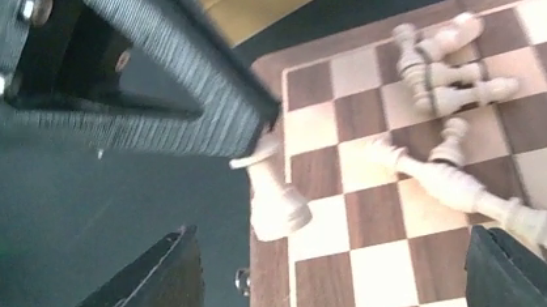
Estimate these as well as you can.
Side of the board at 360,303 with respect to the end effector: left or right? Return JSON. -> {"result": "right"}
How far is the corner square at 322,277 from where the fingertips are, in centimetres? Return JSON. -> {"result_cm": 16.9}
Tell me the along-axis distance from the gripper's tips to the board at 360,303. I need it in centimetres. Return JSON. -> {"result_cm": 9.8}
